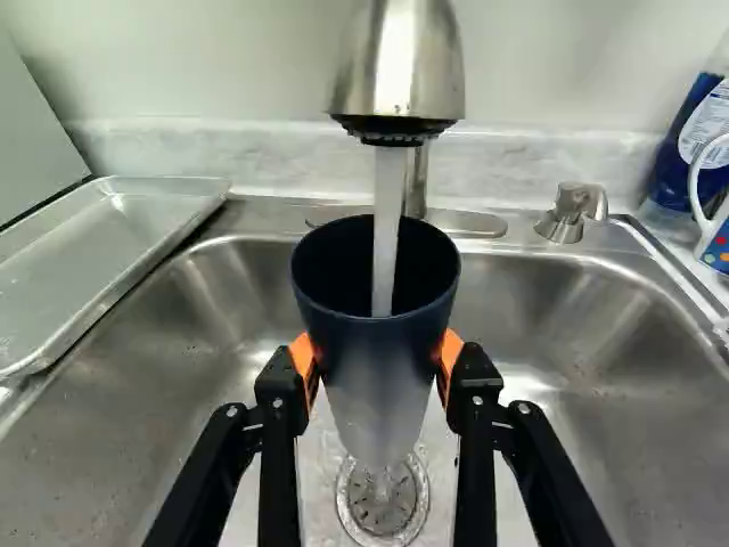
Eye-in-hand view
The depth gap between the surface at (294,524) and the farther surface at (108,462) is 16.8 centimetres.
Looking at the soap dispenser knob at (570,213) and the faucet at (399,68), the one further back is the soap dispenser knob.
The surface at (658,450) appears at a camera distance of 24.3 centimetres.
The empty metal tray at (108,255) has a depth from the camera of 31.7 centimetres.
